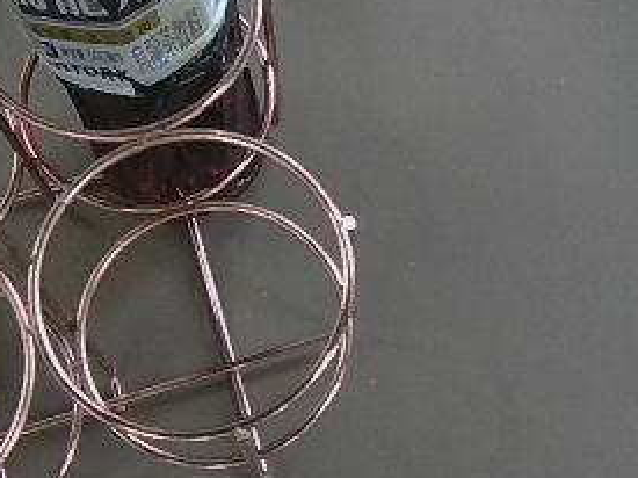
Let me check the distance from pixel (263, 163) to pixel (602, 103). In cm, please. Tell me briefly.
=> roughly 13.9 cm
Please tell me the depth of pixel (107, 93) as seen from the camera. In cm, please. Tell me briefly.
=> Somewhere near 31.7 cm.
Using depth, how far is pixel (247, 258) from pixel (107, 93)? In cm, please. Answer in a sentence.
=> I'd say 11.2 cm.
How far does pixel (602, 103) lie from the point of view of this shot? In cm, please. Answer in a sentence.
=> I'd estimate 43.2 cm.
